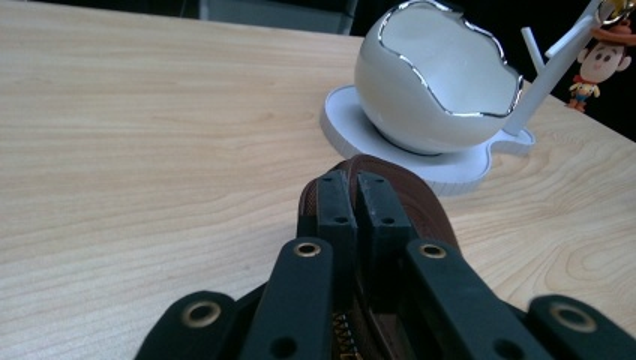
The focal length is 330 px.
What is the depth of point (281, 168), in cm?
24.6
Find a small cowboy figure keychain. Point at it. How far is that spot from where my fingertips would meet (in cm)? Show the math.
Where the fingertips would meet: pixel (345, 201), depth ≈ 11.4 cm
Small cowboy figure keychain: pixel (603, 60), depth ≈ 27.8 cm
Forward = object depth − fingertip depth = 27.8 − 11.4 = 16.4 cm
Right of the fingertips ≈ 23.6 cm
Down from the fingertips ≈ -11.0 cm
Total distance = √(forward² + right² + down²) = √(16.4² + 23.6² + (-11.0)²) = 30.8 cm
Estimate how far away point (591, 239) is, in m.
0.275
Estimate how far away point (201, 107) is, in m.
0.281
